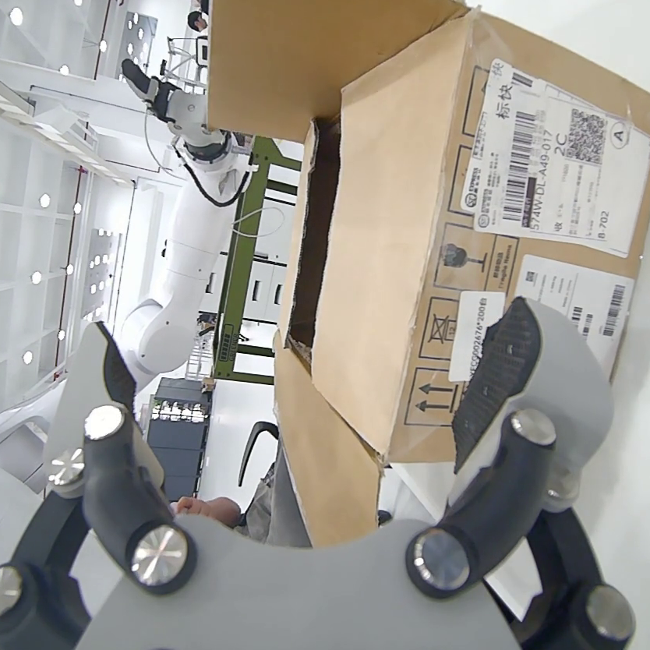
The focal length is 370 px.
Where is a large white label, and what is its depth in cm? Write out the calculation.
Location: (558, 169)
Edge pixels: (542, 238), (575, 96)
Apparent span = sqrt((575 - 542)^2 + (238 - 96)^2) = 146 px
True span ≈ 7.9 cm
Distance = focal length * true span / apparent span = 370 * 7.9 / 146 = 20.0 cm
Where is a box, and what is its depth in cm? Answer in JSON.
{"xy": [478, 166], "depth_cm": 18.1}
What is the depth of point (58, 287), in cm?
662.5
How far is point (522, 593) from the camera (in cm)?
27.2
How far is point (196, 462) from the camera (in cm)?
532.3
